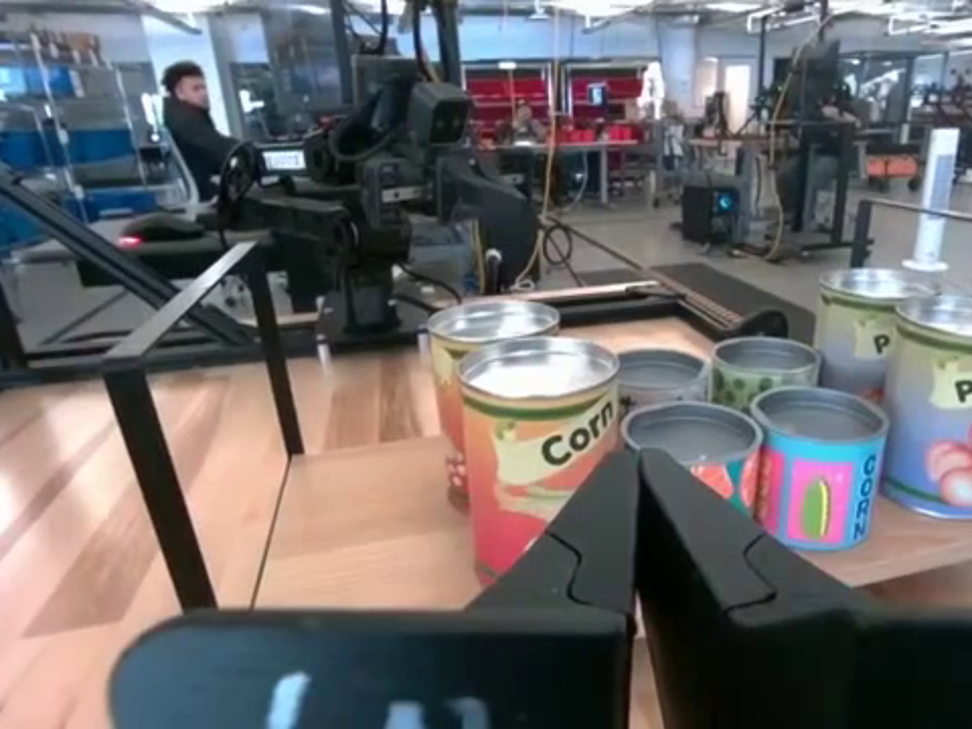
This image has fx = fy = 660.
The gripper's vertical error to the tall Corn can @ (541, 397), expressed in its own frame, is 0.043 m down.
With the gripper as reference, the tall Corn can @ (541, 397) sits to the left.
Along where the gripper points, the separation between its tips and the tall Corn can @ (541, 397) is 0.138 m.
